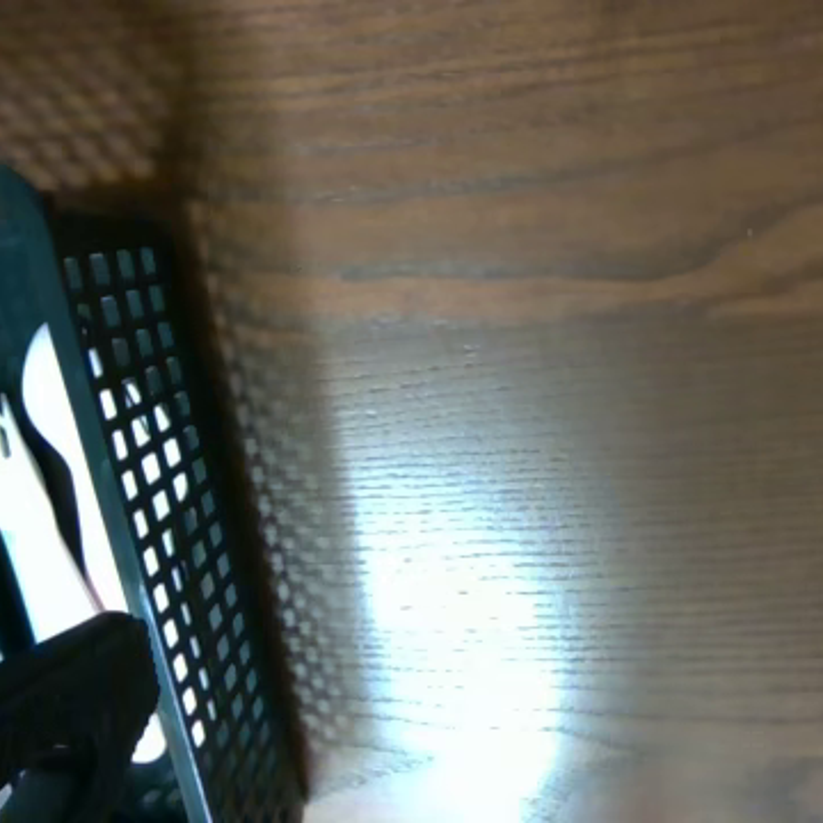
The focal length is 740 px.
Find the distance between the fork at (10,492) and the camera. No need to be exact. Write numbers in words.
Two hundred seventy-four millimetres.
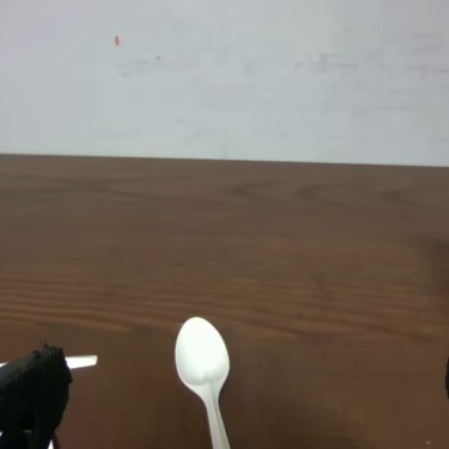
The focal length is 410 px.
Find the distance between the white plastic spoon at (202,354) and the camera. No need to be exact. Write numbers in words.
Two hundred ninety millimetres.
